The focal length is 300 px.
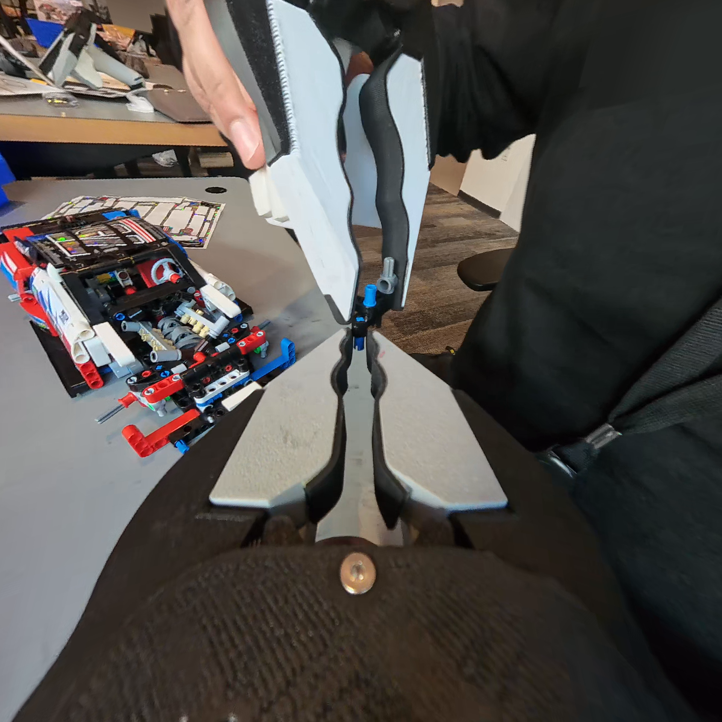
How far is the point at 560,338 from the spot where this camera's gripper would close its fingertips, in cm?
13.4

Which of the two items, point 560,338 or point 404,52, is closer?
point 404,52

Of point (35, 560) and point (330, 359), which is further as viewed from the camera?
point (35, 560)

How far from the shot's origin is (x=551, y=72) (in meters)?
0.228

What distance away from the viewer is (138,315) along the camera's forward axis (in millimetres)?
199

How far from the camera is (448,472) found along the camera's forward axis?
0.070 metres

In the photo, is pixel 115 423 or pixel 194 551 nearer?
pixel 194 551

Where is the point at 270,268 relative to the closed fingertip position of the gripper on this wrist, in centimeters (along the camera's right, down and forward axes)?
(-10.7, -9.4, 20.4)

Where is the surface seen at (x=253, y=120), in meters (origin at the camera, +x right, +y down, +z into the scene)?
(-0.042, -0.094, 0.119)

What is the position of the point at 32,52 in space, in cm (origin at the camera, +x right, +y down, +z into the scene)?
(-98.9, -92.8, 91.2)

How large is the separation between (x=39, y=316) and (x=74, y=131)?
16.77 inches

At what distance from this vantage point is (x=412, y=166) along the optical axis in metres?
0.133

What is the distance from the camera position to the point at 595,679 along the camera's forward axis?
0.130 feet

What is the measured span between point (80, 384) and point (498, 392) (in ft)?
1.003

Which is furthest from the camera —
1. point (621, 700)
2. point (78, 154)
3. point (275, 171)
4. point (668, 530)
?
point (78, 154)

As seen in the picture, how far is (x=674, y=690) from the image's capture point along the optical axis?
0.042m

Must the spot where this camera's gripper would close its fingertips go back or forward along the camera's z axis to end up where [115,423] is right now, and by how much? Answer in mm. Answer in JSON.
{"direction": "forward", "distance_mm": 44}

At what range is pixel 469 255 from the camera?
2082 mm

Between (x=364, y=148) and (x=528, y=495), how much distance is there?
0.156 metres

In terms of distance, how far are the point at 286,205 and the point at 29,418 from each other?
22.1 cm

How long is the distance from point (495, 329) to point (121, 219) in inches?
12.92

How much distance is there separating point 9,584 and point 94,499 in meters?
0.040

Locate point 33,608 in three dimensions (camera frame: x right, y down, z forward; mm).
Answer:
(-142, 107, 131)

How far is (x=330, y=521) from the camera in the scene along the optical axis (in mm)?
169

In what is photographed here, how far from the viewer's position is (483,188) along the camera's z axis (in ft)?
9.029

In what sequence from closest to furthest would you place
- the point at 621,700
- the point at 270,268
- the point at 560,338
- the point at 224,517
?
the point at 621,700
the point at 224,517
the point at 560,338
the point at 270,268

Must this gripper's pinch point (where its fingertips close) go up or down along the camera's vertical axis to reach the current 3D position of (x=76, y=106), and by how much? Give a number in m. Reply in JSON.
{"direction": "up", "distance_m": 0.399}
